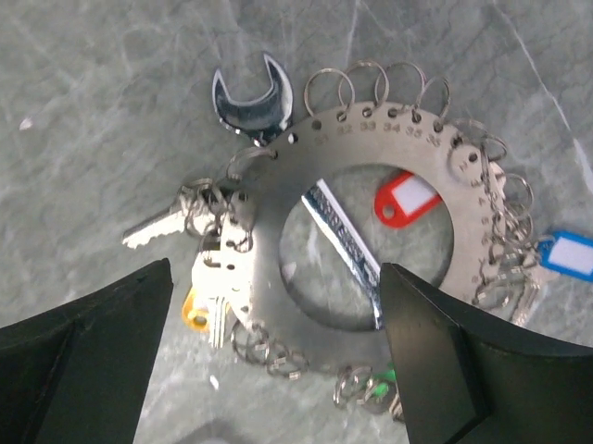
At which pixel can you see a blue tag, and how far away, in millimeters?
[577, 254], 214 millimeters

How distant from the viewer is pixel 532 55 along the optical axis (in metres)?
0.18

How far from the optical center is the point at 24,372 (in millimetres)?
66

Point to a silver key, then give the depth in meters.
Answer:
(156, 228), 0.188 meters

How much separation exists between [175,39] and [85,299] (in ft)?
0.38

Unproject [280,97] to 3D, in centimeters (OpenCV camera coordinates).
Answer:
(-0.7, -5.5, 17.7)

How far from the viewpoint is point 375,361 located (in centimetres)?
22.1

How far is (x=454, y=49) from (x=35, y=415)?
19.6 cm

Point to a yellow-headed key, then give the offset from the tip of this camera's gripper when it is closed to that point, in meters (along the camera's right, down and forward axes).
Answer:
[195,310], offset (-0.043, 0.026, 0.051)

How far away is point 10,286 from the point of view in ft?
0.62

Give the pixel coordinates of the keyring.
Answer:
[355, 125]

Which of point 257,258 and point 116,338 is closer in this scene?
point 116,338

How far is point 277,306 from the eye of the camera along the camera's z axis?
0.20m

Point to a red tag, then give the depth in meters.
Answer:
(407,198), 0.192 meters

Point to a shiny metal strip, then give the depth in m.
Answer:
(346, 245), 0.200 m

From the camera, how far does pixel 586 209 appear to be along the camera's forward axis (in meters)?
0.21

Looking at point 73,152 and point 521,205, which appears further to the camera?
point 521,205

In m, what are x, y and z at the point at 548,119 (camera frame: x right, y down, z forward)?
(0.122, -0.050, 0.194)

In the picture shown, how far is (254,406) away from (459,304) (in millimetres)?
159

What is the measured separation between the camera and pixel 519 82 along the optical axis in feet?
0.62

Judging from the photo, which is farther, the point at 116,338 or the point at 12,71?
the point at 12,71

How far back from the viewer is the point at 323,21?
17.1cm

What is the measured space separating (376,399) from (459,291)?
0.253 feet
